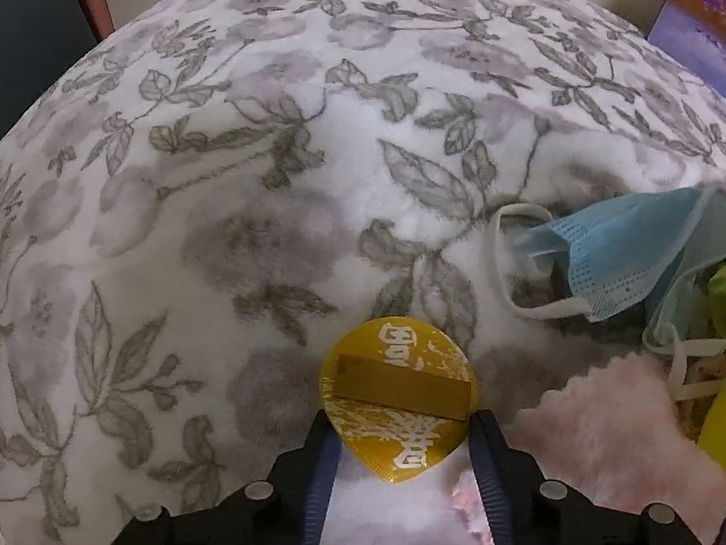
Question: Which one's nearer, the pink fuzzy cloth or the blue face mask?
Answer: The pink fuzzy cloth

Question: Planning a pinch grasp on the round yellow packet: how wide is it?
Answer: 5 cm

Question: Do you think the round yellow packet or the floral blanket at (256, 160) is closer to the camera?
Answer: The round yellow packet

